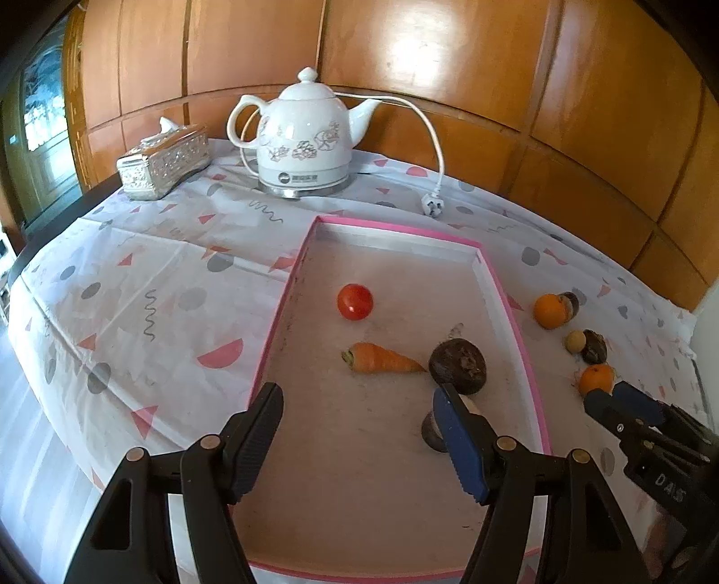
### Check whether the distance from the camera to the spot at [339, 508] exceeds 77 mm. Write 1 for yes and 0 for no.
1

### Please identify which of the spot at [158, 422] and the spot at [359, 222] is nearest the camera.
the spot at [158, 422]

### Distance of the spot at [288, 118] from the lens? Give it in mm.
295 mm

